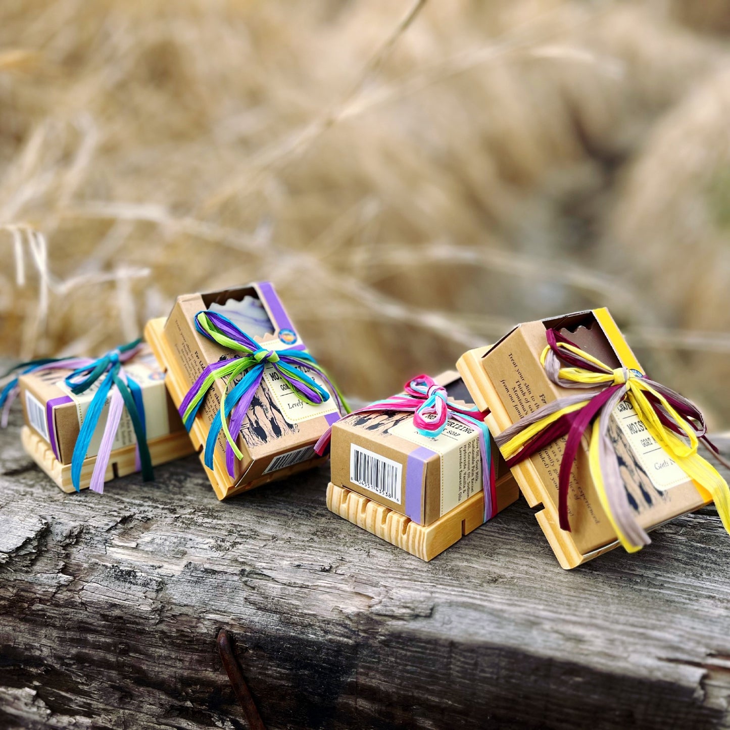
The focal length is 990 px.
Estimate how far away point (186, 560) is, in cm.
43.4
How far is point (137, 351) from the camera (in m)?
0.530
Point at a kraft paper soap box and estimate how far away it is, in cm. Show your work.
Location: (536, 475)
Endpoints: (509, 333), (645, 528)
Span in the image = √((645 - 509)² + (528 - 333)²) = 238 px
Real span ≈ 10.1 cm
Distance = focal length · real span / span in the image = 990 · 10.1 / 238 = 42.0 cm
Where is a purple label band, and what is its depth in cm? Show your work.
Location: (416, 482)
Endpoints: (412, 520), (420, 446)
Span in the image = √((420 - 412)² + (520 - 446)²) = 74 px
Real span ≈ 3.1 cm
Distance = focal length · real span / span in the image = 990 · 3.1 / 74 = 41.5 cm
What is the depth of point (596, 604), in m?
0.401
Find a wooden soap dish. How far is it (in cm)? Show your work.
Location: (408, 528)
Endpoints: (327, 506), (514, 500)
Span in the image = √((514 - 327)² + (506 - 500)²) = 187 px
Real span ≈ 8.3 cm
Distance = focal length · real span / span in the image = 990 · 8.3 / 187 = 43.9 cm
